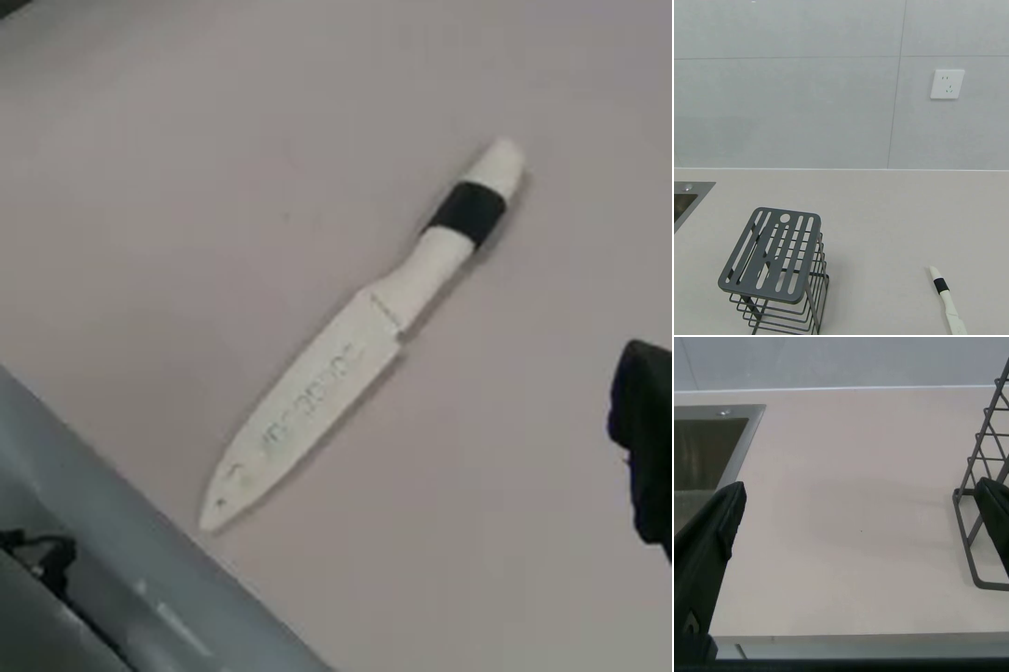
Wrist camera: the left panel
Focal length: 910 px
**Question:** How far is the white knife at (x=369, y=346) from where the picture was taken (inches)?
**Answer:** Approx. 12.1 inches

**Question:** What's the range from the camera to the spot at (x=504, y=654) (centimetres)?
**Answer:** Approx. 27.3 centimetres

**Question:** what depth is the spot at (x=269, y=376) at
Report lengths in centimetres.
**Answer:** Approx. 31.2 centimetres

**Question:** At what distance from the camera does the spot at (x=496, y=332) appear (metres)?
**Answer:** Approx. 0.317 metres

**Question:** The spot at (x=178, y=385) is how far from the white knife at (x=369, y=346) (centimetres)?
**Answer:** Approx. 6.7 centimetres

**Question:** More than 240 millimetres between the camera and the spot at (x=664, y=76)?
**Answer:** Yep

